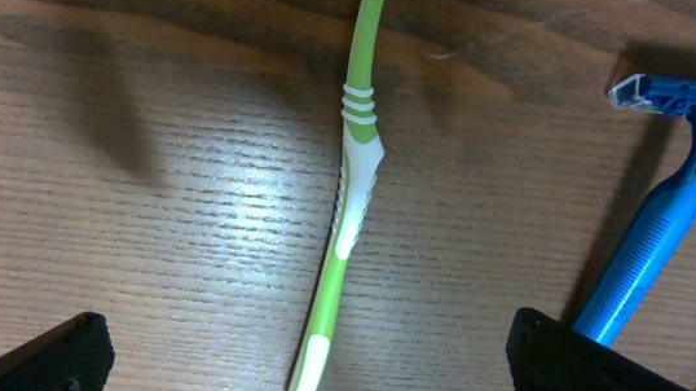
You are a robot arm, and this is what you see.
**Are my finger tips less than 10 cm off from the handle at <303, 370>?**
Yep.

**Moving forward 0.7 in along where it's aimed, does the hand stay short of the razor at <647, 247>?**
Yep.

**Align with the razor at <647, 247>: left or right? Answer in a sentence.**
In this image, the razor at <647, 247> sits on the gripper's right.

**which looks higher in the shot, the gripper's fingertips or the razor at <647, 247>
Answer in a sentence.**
The razor at <647, 247> is higher in the shot.

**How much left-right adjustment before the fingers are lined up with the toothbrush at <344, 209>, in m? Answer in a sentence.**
To line the gripper up with the toothbrush at <344, 209>, it needs to move 0.014 m right.

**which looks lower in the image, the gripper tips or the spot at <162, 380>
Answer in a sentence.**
In the image, the spot at <162, 380> appears lower than the gripper tips.

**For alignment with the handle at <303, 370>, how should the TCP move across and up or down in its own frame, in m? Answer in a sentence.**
To center the handle at <303, 370> on the tool axis, the gripper moves 0.002 m right and 0.053 m down.

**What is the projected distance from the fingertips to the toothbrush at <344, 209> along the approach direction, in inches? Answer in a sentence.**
Moving straight along its axis, the tool tip reaches the level of the toothbrush at <344, 209> after 1.4 in.

